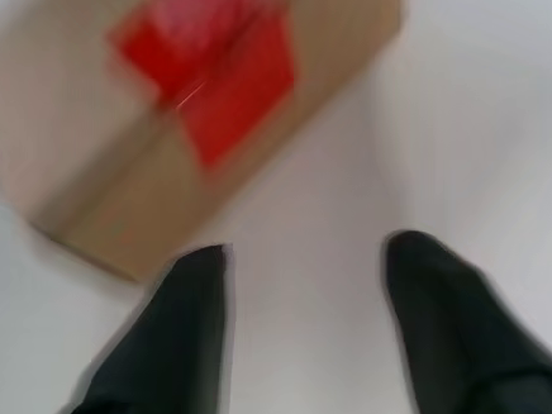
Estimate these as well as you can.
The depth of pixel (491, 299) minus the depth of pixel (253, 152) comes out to -11.8 cm.
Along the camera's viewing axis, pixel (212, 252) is 8.9 cm out.
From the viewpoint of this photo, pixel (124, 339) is 6.6 cm away.
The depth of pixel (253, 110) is 17.5 cm.
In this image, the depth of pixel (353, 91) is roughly 21.4 cm.
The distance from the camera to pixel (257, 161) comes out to 19.2 cm.
